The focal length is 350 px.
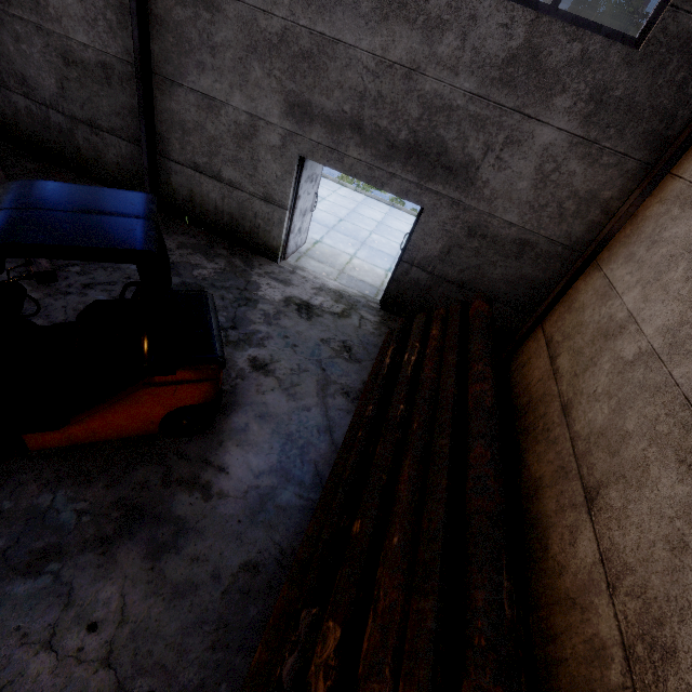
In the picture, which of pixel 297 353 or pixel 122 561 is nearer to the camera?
pixel 122 561

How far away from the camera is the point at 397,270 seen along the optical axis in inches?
264

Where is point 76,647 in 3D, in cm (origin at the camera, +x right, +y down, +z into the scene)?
(-205, 229, 263)

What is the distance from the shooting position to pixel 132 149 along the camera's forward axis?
6961 millimetres

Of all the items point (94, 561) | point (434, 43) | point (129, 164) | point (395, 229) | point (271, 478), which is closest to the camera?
point (94, 561)

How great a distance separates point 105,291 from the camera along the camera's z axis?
5398 millimetres

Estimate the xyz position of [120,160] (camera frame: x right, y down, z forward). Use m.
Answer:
(-4.68, -3.85, 7.18)

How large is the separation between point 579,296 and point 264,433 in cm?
519

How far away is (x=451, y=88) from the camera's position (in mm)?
4906

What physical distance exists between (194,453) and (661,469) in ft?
14.9

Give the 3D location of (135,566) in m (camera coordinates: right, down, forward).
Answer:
(-1.87, 1.96, 3.08)

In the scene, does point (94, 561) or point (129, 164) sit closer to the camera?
point (94, 561)

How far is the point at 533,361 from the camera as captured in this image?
5.96m

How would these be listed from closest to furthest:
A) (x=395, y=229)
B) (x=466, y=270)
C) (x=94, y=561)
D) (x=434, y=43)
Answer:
(x=94, y=561) → (x=434, y=43) → (x=466, y=270) → (x=395, y=229)

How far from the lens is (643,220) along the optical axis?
4711mm

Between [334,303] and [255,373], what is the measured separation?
2.54 m

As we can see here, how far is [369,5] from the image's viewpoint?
4680 millimetres

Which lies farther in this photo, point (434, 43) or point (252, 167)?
point (252, 167)

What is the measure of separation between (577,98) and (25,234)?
6.21m

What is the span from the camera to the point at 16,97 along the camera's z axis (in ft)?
23.3

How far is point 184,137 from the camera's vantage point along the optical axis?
6.50 m

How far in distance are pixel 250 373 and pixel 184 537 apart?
2245 millimetres

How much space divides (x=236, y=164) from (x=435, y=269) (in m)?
4.22
